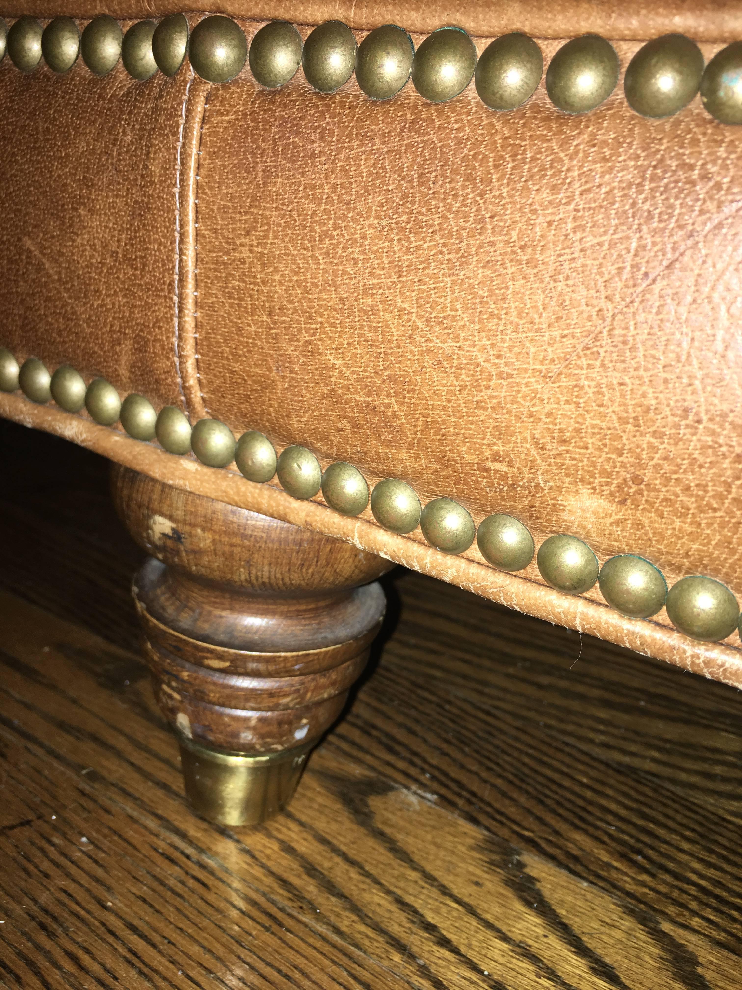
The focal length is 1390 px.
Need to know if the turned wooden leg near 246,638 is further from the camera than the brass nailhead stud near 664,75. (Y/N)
Y
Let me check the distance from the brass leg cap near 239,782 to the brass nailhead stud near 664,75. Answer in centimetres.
24.5 centimetres
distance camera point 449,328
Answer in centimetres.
29.7 centimetres
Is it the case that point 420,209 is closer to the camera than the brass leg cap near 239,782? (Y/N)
Y
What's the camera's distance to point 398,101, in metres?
0.299 metres
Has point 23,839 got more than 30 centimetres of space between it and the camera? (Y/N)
Y
